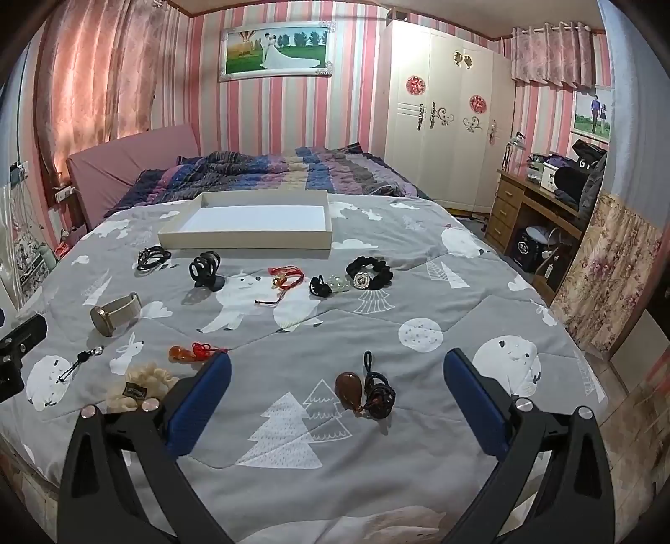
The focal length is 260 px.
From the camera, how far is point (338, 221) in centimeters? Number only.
54
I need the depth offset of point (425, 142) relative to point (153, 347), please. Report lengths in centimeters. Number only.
211
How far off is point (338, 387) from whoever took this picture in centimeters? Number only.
23
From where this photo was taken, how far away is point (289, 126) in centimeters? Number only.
268
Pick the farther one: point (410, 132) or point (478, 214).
point (478, 214)
